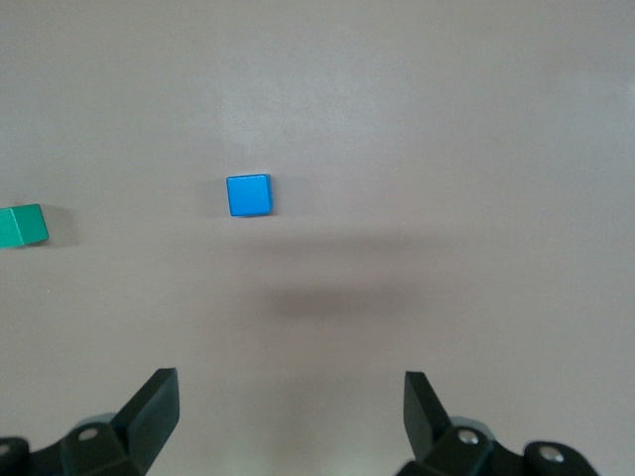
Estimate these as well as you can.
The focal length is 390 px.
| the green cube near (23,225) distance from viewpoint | 49.5 cm |
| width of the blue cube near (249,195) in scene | 5.5 cm |
